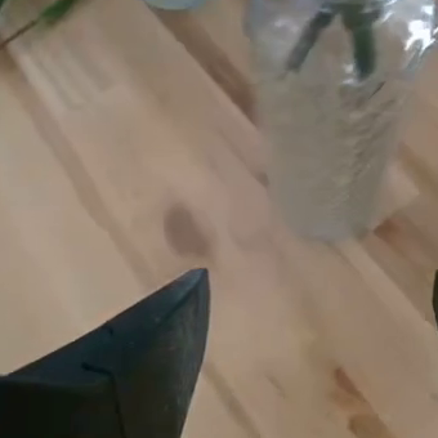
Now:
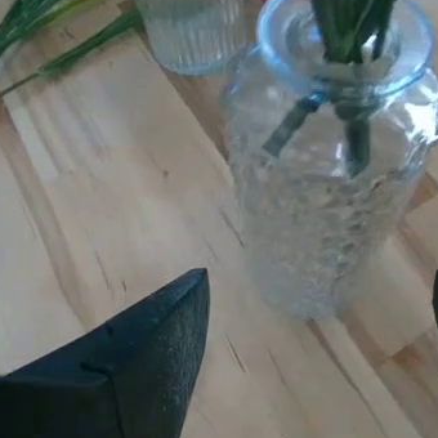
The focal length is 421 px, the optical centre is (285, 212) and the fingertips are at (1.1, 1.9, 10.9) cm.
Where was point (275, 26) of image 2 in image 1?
out of view
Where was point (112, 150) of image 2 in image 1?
[114, 82]
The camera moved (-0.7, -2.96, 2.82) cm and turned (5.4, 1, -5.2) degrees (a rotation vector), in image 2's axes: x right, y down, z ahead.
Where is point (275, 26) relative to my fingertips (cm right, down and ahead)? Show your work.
In image 1: out of view, so can't triangulate
Depth by eye ≈ 9.7 cm
Right of the camera = (x - centre x) * depth / focal length = (275 - 285) * 9.7 / 421 = -0.2 cm
Down from the camera = (y - centre y) * depth / focal length = (26 - 212) * 9.7 / 421 = -4.3 cm
From the fingertips = (right, down, depth) - fingertips = (-0.2, -4.3, 9.7) - (1.1, 1.9, 10.9) = (-1.3, -6.2, -1.2) cm
Between the fingers? no
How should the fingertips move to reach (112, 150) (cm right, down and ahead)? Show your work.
In image 1: (114, 82)
Lens distortion: small
Corrected for the turn = (114, 82) rotated by (-5.4, -1, 5.2) degrees = (120, 109)
Disparity in y = 109 - 150 = -41 px
Pixels from centre = 109 - 212 = -103 px
Depth = (focal length * move down - pixels from centre * move ahead) / disparity = (421 * (-2.96) - (-103) * 2.82) / (-41) = (-1246.16 - (-290.46)) / (-41) = -955.7 / (-41) = 23.3 cm
Right of the camera = (x - centre x) * depth / focal length = (112 - 285) * 23.3 / 421 = -9.6 cm
Down from the camera = (y - centre y) * depth / focal length = (150 - 212) * 23.3 / 421 = -3.4 cm
From the fingertips = (right, down, depth) - fingertips = (-9.6, -3.4, 23.3) - (1.1, 1.9, 10.9) = (-10.7, -5.3, 12.4) cm
Between the fingers? no
